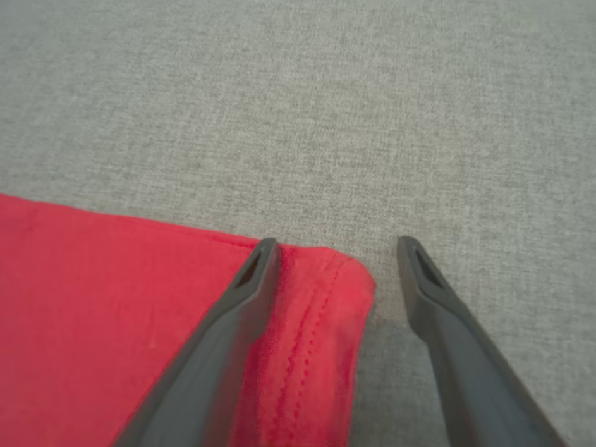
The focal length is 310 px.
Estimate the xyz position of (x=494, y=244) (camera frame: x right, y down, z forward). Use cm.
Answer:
(6.3, 0.7, 9.6)

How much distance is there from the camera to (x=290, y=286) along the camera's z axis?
9.5cm

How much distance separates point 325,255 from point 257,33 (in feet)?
0.360

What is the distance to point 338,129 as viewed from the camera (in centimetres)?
11.7

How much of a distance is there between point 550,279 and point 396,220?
1.99 inches

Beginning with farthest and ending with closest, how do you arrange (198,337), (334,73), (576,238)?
(334,73) → (576,238) → (198,337)

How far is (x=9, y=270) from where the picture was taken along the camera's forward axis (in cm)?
11.0

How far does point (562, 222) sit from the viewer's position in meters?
0.095

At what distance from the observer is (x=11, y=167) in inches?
5.09

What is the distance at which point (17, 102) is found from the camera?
0.467 ft

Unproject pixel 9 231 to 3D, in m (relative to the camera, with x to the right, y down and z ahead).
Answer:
(-0.102, 0.003, 0.116)

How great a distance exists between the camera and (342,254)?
0.316ft

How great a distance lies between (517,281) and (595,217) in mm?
37

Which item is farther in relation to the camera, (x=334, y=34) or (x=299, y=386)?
(x=334, y=34)

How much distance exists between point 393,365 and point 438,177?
6.4cm

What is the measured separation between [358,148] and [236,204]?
0.048 meters

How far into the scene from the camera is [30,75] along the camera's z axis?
0.148m

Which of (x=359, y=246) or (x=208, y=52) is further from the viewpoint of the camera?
(x=208, y=52)

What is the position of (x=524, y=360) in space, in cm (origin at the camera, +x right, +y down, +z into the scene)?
(6.5, 4.0, 8.4)

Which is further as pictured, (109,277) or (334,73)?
(334,73)

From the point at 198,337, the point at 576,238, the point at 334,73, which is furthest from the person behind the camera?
the point at 334,73

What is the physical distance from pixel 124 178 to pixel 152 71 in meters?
0.053

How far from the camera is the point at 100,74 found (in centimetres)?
14.2
